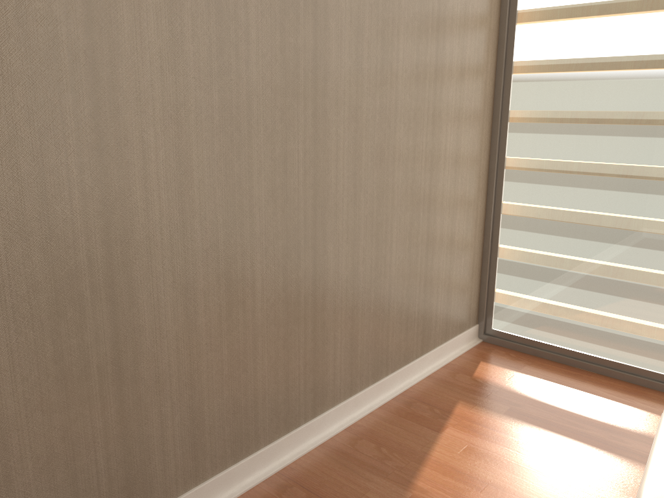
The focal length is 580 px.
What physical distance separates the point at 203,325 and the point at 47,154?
0.86 metres

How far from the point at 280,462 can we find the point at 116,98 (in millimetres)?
1758

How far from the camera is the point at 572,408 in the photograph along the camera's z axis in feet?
10.5

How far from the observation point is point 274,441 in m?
2.65

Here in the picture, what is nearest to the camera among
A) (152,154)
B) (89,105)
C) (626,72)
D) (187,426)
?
(89,105)

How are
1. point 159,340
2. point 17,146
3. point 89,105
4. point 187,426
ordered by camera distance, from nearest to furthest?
point 17,146 → point 89,105 → point 159,340 → point 187,426

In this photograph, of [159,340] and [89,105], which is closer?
[89,105]

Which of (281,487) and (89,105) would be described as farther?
(281,487)

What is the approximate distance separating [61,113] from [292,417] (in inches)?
66.8

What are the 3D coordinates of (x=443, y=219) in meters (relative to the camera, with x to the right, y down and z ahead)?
(0.69, -0.18, 3.53)

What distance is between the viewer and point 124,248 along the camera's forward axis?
1.92m

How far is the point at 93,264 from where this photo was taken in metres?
1.84

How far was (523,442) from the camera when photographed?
2.88 metres

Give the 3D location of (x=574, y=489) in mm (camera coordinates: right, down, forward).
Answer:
(1065, 1056, 2522)

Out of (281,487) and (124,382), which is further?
(281,487)

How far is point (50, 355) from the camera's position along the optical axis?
1.78 m

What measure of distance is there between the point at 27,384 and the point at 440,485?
174cm

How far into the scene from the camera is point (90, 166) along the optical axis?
178cm

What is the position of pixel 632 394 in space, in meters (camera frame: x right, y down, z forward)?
(1.77, 0.86, 3.38)

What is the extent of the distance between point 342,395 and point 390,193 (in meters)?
1.09

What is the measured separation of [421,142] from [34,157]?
82.1 inches

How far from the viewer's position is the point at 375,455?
2759 millimetres

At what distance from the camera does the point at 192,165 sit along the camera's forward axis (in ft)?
6.79
